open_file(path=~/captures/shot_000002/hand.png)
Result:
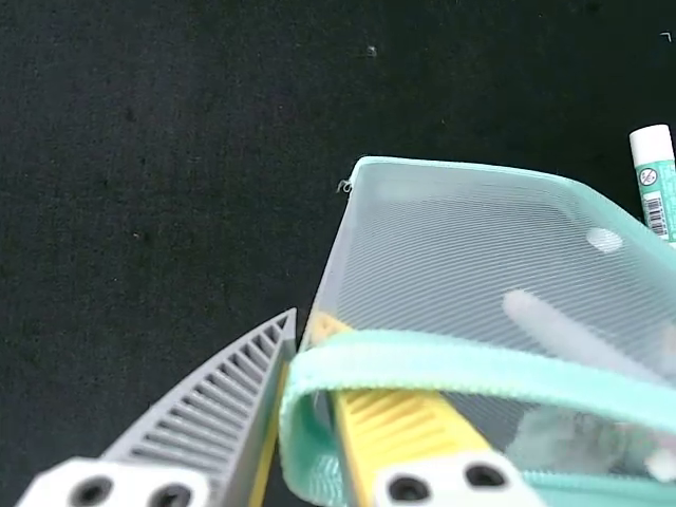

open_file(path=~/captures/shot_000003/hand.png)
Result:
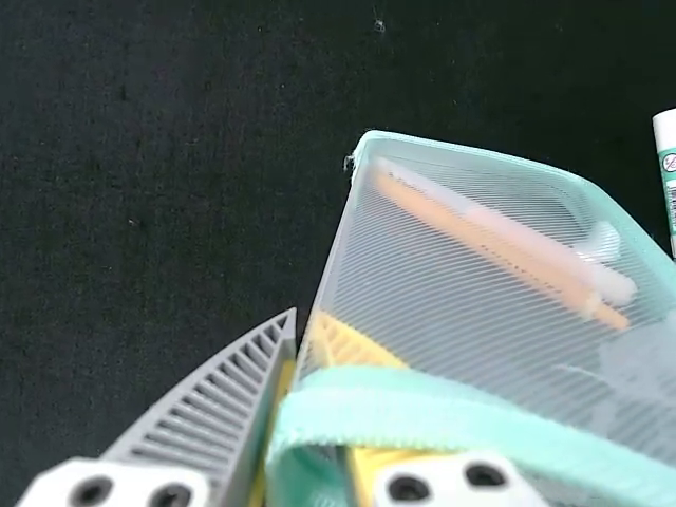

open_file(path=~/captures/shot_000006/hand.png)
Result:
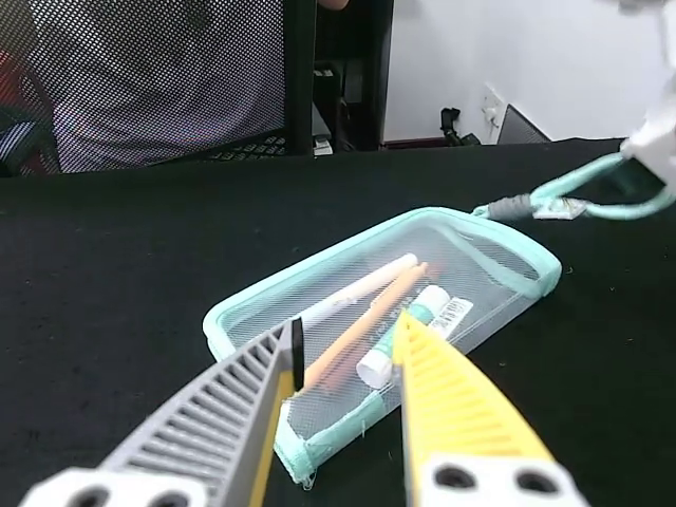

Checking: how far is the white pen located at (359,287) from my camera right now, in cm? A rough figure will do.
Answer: roughly 33 cm
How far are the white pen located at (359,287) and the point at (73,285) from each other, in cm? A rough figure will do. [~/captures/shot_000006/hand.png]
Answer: roughly 21 cm
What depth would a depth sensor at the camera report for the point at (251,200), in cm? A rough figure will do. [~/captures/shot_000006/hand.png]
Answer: roughly 42 cm
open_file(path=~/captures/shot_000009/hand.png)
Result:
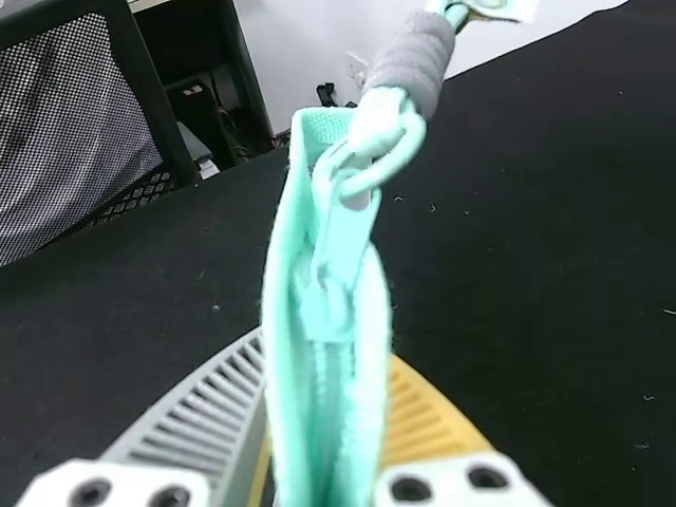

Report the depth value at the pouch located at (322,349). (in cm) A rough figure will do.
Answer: roughly 10 cm
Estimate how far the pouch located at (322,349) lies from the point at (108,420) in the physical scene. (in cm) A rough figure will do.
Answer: roughly 29 cm
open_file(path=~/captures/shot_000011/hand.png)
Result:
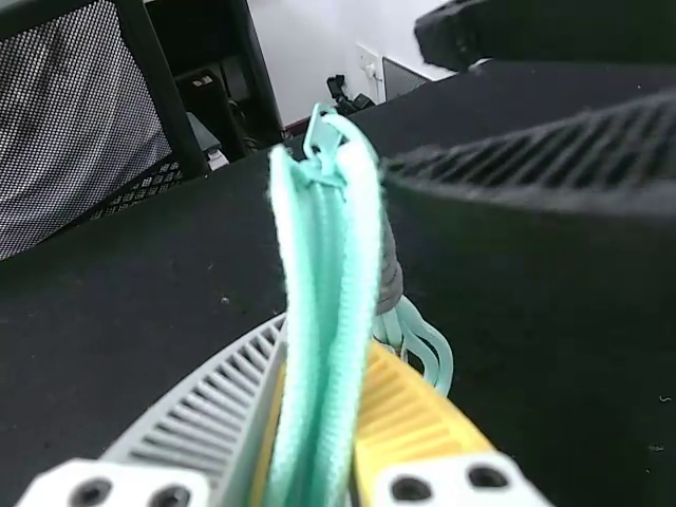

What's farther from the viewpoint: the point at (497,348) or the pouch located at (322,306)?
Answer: the point at (497,348)
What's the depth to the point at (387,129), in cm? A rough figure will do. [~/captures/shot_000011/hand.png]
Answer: roughly 53 cm
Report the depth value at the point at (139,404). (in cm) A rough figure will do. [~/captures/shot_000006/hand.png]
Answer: roughly 28 cm
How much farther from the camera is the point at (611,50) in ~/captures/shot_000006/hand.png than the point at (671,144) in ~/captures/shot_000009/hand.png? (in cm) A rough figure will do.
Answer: 65 cm
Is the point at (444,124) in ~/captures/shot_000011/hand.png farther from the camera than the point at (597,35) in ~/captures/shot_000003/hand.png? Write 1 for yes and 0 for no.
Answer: 1
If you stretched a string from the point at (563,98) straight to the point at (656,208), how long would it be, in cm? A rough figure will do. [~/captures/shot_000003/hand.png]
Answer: roughly 8 cm
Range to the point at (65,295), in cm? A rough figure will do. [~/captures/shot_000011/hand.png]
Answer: roughly 44 cm
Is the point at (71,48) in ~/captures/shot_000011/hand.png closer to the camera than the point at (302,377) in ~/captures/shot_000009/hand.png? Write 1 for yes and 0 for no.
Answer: 0
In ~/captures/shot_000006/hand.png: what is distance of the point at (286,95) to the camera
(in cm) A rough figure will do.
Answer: roughly 67 cm
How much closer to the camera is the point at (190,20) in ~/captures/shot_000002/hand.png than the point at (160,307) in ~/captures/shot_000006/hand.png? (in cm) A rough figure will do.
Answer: 6 cm
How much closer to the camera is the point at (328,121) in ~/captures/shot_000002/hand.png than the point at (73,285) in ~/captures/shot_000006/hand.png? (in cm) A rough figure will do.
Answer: 7 cm
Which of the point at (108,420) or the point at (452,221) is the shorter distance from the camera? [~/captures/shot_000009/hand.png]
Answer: the point at (108,420)
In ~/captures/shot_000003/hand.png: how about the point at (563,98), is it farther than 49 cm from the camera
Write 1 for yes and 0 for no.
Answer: 0
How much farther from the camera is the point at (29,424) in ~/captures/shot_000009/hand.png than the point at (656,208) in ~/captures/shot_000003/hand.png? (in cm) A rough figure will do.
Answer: 7 cm
